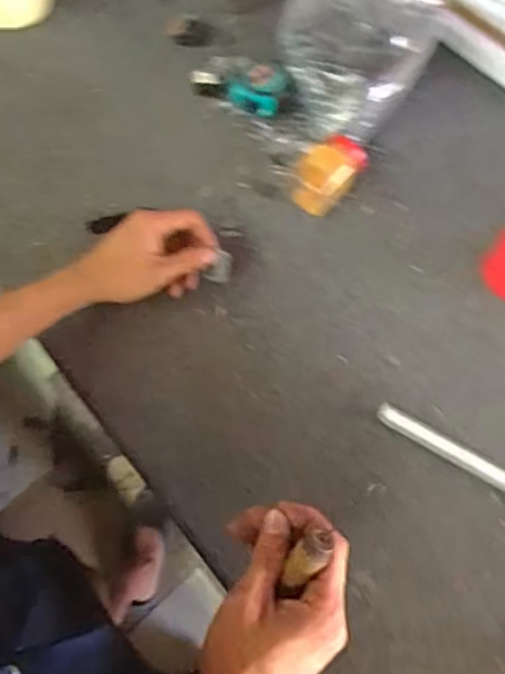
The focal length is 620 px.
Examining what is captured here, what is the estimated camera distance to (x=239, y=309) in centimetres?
63.2

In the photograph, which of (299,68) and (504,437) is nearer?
(504,437)

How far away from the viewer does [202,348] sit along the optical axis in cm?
62.0

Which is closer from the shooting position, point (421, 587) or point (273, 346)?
point (421, 587)

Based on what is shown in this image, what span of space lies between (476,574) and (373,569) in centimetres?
8.7

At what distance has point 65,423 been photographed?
1.834 meters

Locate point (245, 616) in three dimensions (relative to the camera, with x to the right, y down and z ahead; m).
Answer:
(-0.004, 0.165, 0.398)

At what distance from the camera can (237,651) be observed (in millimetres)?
391

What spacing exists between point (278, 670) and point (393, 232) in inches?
17.14

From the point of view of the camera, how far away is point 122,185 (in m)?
0.708

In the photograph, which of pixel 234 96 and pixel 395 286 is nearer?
pixel 395 286

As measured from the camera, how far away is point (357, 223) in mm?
674

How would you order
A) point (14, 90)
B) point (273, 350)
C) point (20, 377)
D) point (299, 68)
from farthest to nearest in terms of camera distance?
point (20, 377), point (14, 90), point (299, 68), point (273, 350)

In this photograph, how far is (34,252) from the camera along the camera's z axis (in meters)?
0.676

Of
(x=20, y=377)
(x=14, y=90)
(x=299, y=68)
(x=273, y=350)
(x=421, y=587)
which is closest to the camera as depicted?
(x=421, y=587)

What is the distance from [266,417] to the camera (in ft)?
1.955

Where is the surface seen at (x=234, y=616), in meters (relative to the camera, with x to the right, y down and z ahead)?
(-0.010, 0.166, 0.399)

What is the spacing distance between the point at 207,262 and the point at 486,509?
339 mm

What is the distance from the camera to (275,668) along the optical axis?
0.390m

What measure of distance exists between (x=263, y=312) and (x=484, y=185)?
30.3cm

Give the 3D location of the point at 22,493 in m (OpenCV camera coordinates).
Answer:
(-0.616, 0.409, 1.750)

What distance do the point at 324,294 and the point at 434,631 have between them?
1.015 feet

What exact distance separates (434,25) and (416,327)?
0.387 m
